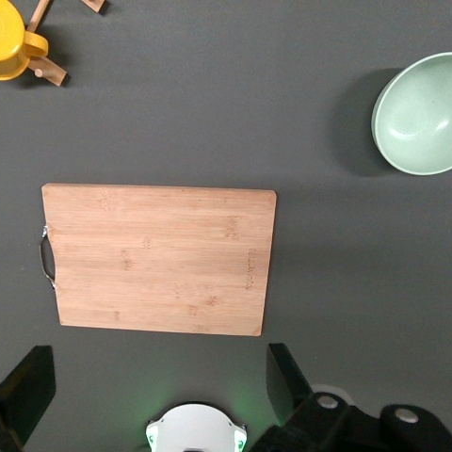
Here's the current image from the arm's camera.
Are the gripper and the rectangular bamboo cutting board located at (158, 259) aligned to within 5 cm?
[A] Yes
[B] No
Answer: [A] Yes
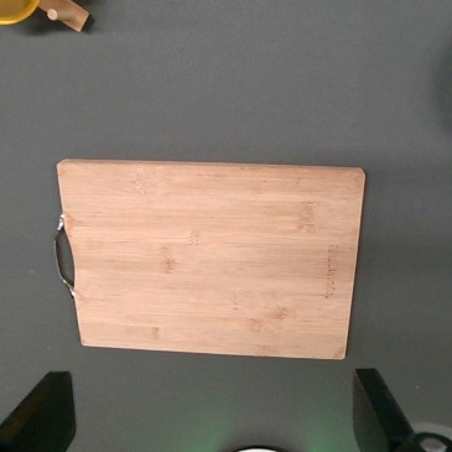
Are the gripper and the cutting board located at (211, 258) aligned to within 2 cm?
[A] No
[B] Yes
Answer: [A] No
